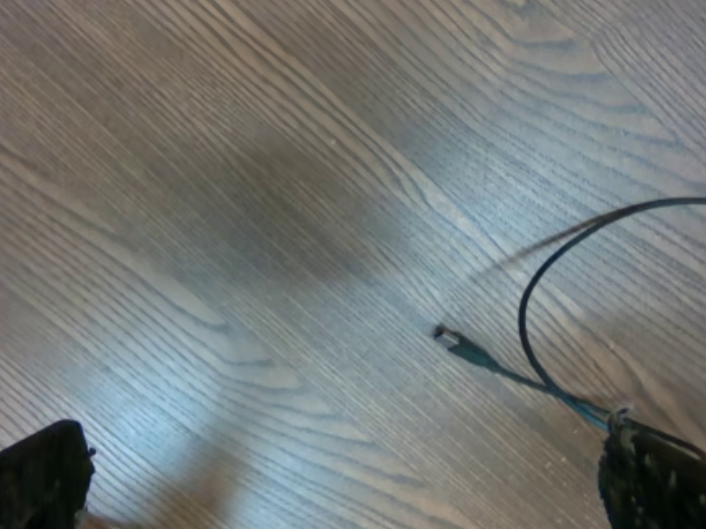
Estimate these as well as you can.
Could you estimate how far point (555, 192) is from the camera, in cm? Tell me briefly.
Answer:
Point (555, 192) is at a depth of 34.1cm.
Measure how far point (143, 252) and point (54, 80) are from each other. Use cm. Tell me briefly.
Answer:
Measured point to point, point (143, 252) and point (54, 80) are 12.3cm apart.
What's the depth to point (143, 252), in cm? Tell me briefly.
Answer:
The z-distance from the camera to point (143, 252) is 35.1cm.
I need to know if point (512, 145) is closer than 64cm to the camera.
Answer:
yes
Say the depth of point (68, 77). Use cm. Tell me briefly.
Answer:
Point (68, 77) appears at a camera distance of 33.3cm.
